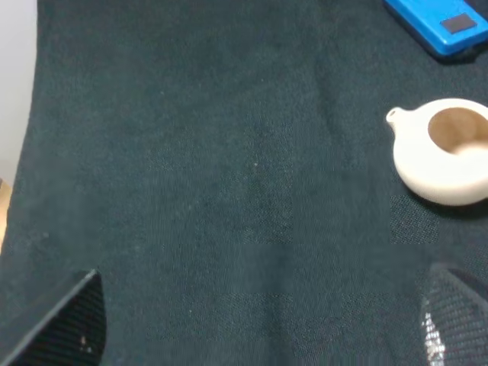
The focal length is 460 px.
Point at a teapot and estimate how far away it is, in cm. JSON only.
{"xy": [441, 137], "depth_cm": 37.6}
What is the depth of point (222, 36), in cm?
49.2
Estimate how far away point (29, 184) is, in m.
0.418
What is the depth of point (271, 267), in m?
0.359
